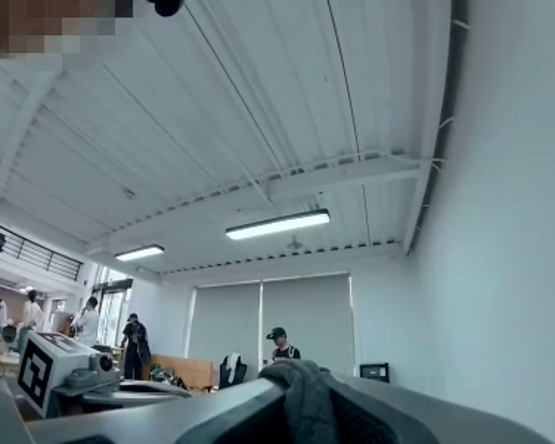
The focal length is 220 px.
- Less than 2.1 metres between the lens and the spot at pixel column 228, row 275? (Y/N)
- N
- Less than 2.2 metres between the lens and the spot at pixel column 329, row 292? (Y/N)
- N
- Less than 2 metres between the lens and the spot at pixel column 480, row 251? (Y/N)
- Y
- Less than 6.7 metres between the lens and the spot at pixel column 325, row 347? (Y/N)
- Y
